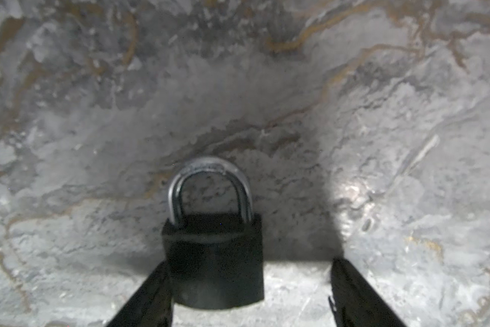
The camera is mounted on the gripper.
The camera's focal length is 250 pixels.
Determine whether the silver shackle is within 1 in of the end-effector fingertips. No
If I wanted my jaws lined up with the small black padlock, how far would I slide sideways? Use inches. My estimate is 0.5 in left.
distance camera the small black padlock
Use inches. Roughly 3.1 in from the viewpoint.
